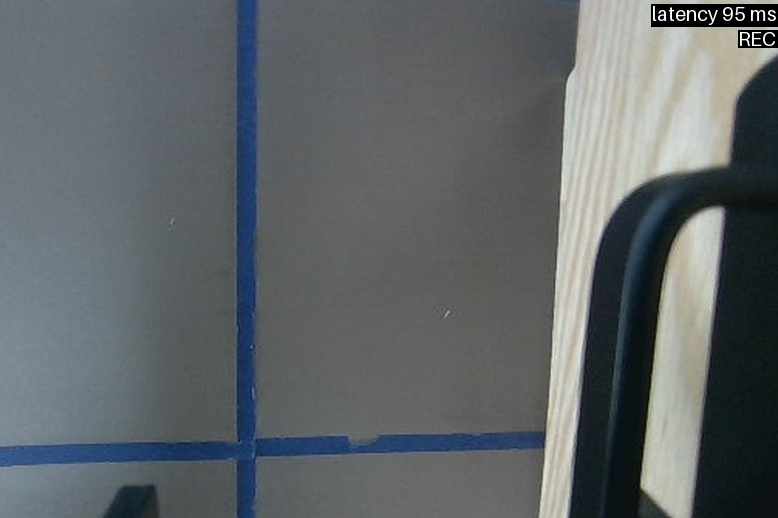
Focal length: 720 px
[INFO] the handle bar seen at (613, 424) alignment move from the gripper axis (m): right 0.04 and up 0.03
